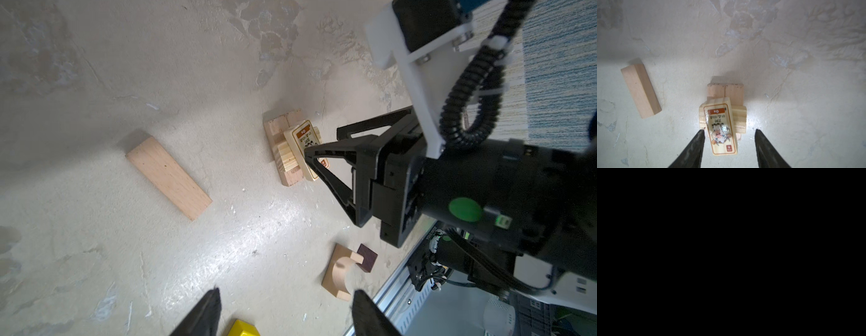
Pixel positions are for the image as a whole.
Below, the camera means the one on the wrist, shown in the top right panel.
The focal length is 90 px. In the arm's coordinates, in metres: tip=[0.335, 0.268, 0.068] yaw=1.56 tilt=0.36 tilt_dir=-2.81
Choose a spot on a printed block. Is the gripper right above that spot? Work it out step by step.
Printed block: pixel (720, 131)
Where the gripper would land: (729, 131)
Offset right in the picture ≈ -0.010 m
Offset up in the picture ≈ 0.000 m
Picture right, in the arm's axes = (cos(yaw), sin(yaw)) = (cos(1.56), sin(1.56)) = (0.011, 1.000)
Picture up, in the arm's axes = (-sin(yaw), cos(yaw)) = (-1.000, 0.011)
Move = offset right × picture right + offset up × picture up = -0.010 × (0.011, 1.000) + 0.000 × (-1.000, 0.011) = (0.000, -0.010) m
New position = tip + move = (0.335, 0.268) + (0.000, -0.010) = (0.335, 0.258) m
Length of the move = √(0.000² + (-0.010)²) = 0.010 m
Lined up (within 0.02 m)? 0.010 < 0.02, so yes
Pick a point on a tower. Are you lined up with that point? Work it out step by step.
Tower: pixel (733, 93)
Where the gripper would land: (729, 131)
Offset right in the picture ≈ 0.002 m
Offset up in the picture ≈ 0.033 m
Picture right, in the arm's axes = (cos(yaw), sin(yaw)) = (cos(1.56), sin(1.56)) = (0.011, 1.000)
Picture up, in the arm's axes = (-sin(yaw), cos(yaw)) = (-1.000, 0.011)
Move = offset right × picture right + offset up × picture up = 0.002 × (0.011, 1.000) + 0.033 × (-1.000, 0.011) = (-0.033, 0.002) m
New position = tip + move = (0.335, 0.268) + (-0.033, 0.002) = (0.302, 0.270) m
Length of the move = √((-0.033)² + 0.002²) = 0.033 m
Lined up (within 0.02 m)? 0.033 ≥ 0.02, so no
